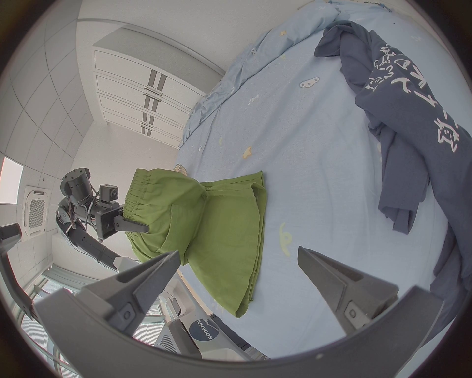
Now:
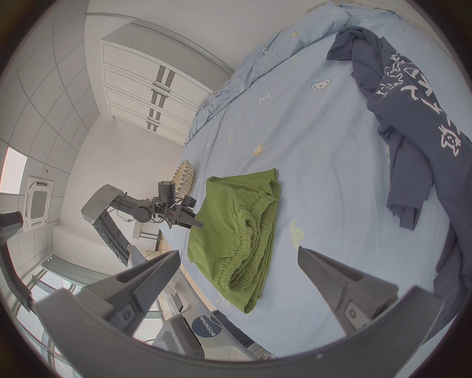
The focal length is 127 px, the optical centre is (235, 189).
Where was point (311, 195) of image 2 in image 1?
[299, 197]
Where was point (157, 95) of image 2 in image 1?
[150, 99]
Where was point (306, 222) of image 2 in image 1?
[295, 225]
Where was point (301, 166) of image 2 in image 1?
[289, 167]
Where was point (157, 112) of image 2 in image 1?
[150, 116]
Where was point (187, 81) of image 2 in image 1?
[179, 84]
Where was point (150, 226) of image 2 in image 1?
hidden
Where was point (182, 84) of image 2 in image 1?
[174, 87]
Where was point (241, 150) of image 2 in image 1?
[231, 153]
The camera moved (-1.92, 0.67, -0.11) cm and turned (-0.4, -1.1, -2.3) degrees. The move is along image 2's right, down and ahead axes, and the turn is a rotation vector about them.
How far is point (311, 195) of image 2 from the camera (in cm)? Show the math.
Match in image 1: (299, 197)
Lens distortion: too large to triangulate
Estimated depth ≈ 19.0 cm
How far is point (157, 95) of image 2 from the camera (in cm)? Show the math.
Match in image 1: (150, 99)
Lens distortion: too large to triangulate
Estimated depth ≈ 124.0 cm
